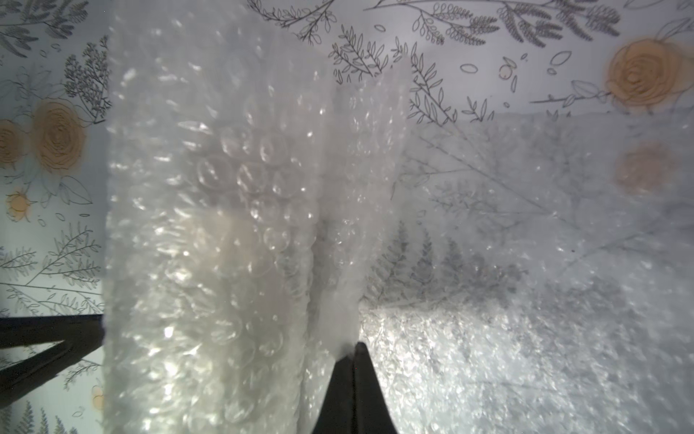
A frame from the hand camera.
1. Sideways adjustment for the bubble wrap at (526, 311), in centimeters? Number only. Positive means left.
-9
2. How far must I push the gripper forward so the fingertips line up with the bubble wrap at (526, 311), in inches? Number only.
1
